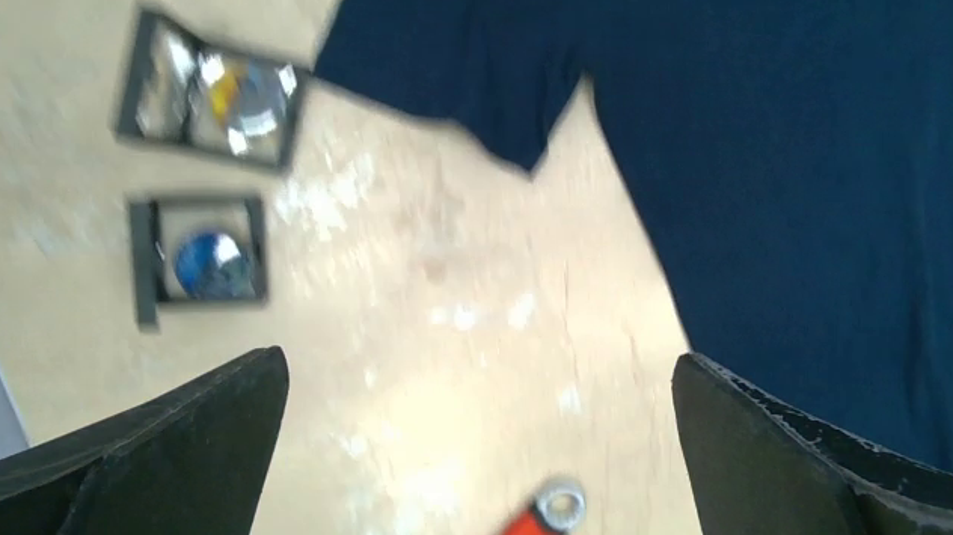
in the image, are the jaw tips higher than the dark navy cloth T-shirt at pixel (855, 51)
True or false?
False.
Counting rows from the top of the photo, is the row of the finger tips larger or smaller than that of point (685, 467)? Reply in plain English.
The row number is smaller for the finger tips.
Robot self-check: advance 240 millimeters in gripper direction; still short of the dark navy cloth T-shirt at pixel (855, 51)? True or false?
true
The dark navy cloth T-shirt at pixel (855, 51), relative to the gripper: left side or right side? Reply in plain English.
The lateral correction needed for the dark navy cloth T-shirt at pixel (855, 51) is to the right.
